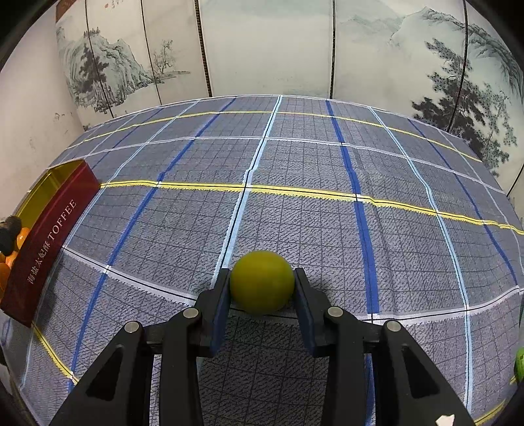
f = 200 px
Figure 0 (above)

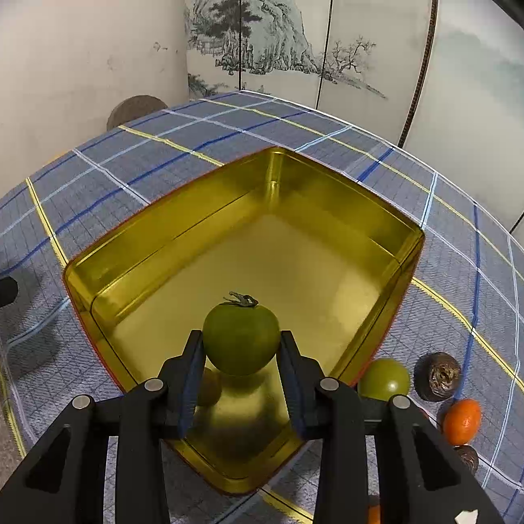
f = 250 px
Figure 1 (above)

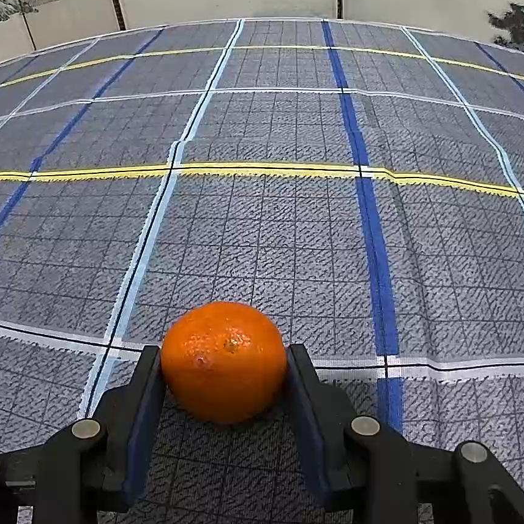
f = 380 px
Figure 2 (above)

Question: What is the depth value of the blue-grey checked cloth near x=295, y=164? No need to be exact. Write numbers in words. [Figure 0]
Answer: Twenty-one centimetres

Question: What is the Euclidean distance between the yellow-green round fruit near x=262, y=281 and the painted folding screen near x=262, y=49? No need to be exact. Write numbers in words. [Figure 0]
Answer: Seventy-nine centimetres

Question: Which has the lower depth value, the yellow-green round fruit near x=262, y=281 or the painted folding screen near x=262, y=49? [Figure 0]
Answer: The yellow-green round fruit

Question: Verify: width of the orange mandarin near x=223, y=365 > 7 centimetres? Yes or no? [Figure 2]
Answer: No

